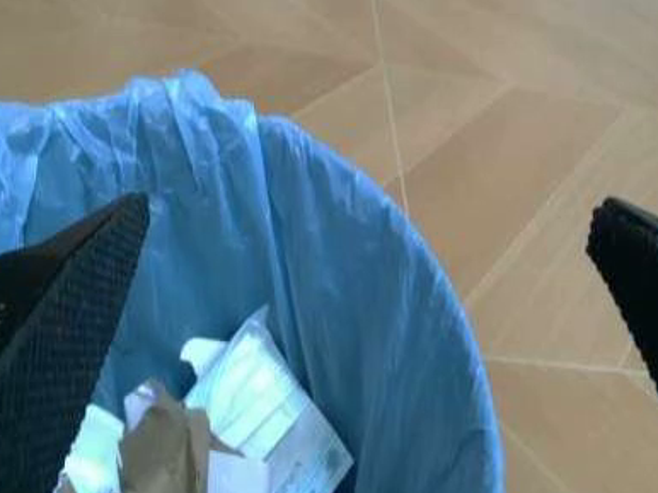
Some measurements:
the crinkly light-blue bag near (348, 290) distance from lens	0.274 metres
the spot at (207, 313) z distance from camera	0.323 metres
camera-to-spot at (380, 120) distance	0.736 metres
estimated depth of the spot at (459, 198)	0.676 metres
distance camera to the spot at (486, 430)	0.204 metres
